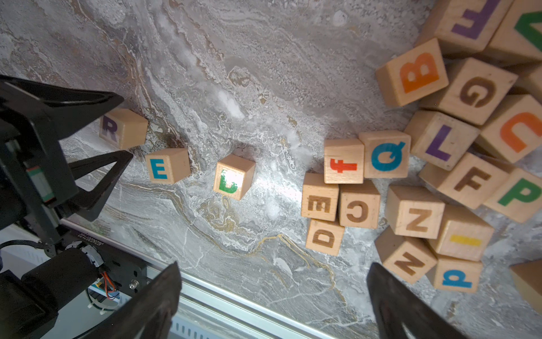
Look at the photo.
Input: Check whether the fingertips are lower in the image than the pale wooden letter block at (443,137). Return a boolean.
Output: True.
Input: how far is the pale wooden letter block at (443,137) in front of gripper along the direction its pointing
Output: 62 mm.
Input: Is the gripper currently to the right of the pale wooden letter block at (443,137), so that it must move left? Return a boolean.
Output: False
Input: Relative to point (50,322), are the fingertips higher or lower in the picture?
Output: Higher.
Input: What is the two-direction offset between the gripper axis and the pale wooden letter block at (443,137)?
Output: Right: 116 mm, up: 47 mm.
